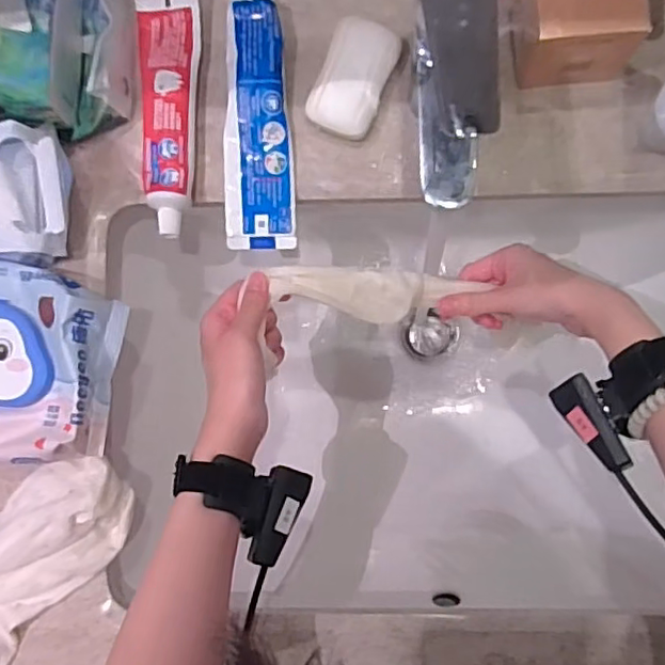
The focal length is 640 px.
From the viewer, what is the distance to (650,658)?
0.435 meters

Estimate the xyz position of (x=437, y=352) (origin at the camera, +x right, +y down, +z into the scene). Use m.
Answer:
(0.108, 0.022, 0.649)

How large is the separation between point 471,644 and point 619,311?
261mm

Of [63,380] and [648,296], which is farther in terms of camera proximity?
[648,296]

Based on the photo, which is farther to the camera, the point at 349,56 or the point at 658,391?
the point at 349,56

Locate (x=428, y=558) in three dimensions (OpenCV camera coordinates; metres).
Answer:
(0.086, 0.203, 0.552)

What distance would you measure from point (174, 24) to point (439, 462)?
0.433m

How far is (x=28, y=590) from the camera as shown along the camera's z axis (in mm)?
469

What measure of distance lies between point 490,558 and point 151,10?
0.518 meters

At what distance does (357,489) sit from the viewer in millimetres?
606

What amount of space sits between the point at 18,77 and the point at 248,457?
298 millimetres

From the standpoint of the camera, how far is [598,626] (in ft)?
1.448

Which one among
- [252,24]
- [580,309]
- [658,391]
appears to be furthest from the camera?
[252,24]

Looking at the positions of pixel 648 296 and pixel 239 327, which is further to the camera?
pixel 648 296

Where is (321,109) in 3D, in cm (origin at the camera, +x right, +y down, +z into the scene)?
(-0.6, -15.8, 47.1)

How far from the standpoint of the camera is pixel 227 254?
25.08 inches

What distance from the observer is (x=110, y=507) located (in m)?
0.464

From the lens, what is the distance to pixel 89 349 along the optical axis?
1.469 ft

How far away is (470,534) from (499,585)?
5.6 cm

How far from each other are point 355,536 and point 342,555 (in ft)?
0.076

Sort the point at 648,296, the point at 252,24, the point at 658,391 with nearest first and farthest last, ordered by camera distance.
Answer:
the point at 658,391
the point at 252,24
the point at 648,296

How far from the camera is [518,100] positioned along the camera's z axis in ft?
1.585

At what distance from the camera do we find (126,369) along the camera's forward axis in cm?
54.8
